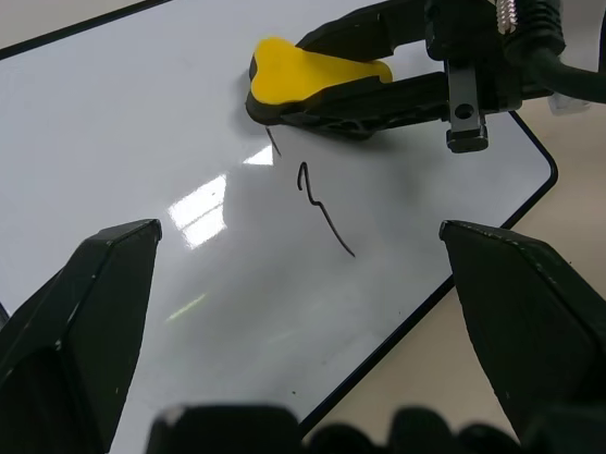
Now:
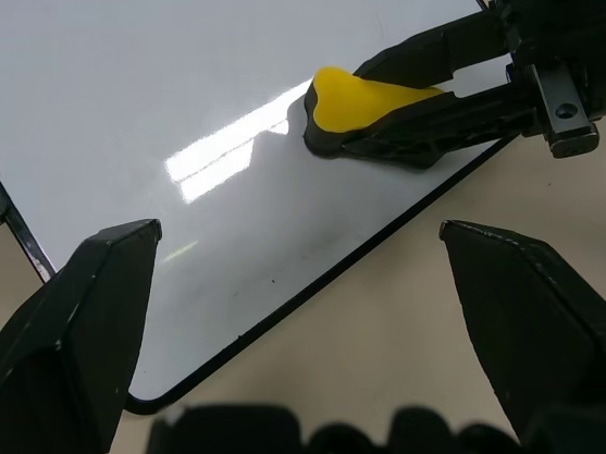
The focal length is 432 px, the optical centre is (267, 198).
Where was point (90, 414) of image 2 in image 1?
on the gripper
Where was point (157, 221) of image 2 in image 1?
on the gripper
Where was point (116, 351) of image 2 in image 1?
on the gripper
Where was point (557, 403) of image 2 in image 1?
on the gripper
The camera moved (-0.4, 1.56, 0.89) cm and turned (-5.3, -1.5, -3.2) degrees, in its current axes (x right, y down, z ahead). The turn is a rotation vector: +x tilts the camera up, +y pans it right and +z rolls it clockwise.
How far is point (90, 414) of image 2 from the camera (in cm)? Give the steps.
Same point in image 1: it moves with the camera, so can't triangulate
Estimated depth ~ 6.5 cm
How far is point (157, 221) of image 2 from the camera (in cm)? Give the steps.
Same point in image 1: it moves with the camera, so can't triangulate
Estimated depth ~ 10.4 cm
